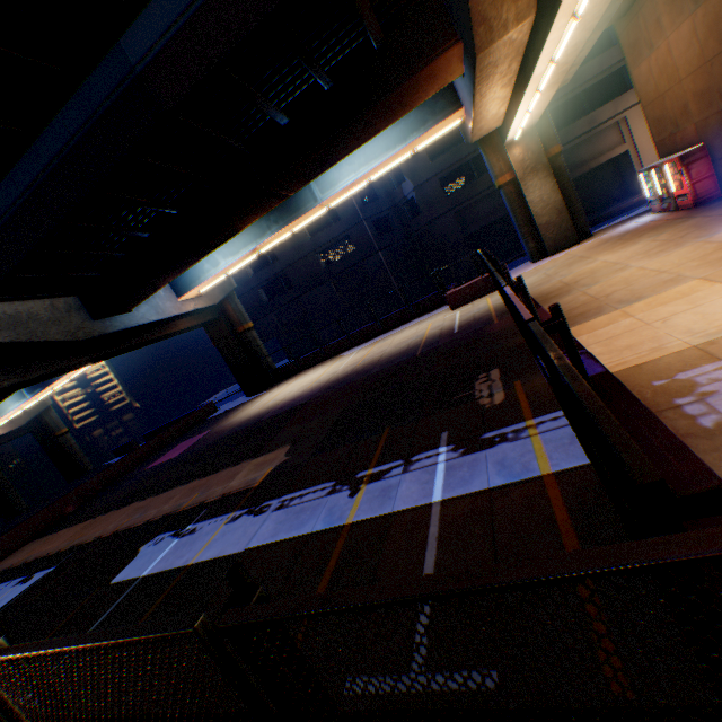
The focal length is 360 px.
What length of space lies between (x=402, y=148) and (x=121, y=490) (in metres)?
21.0

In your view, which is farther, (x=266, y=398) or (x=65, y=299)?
(x=266, y=398)

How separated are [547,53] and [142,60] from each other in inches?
398

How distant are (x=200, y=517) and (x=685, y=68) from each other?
2070 cm

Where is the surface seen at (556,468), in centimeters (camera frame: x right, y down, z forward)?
(246, 135, 454)

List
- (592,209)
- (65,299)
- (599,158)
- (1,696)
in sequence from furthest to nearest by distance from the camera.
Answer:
1. (592,209)
2. (599,158)
3. (65,299)
4. (1,696)

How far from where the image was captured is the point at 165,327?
21484 millimetres

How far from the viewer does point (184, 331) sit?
2359 centimetres

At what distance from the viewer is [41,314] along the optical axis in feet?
48.1

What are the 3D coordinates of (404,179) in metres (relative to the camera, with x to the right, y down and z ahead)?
(3.82, -15.92, 31.73)

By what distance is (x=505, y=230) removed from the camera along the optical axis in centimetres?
3247

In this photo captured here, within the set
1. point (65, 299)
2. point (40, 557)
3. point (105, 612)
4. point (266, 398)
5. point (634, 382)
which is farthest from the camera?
point (266, 398)

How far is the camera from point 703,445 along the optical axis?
12.5 feet

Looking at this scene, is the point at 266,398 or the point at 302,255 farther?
the point at 302,255

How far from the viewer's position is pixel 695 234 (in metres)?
10.6

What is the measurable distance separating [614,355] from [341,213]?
1180 inches

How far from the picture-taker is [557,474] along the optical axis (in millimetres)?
4441

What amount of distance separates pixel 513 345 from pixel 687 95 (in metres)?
12.0

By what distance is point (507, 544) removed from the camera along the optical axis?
152 inches

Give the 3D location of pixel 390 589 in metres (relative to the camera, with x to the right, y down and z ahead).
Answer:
(0.10, 0.74, 1.18)

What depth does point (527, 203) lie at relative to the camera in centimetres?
1888

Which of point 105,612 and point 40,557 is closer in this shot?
point 105,612

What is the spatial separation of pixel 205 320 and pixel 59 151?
589 inches
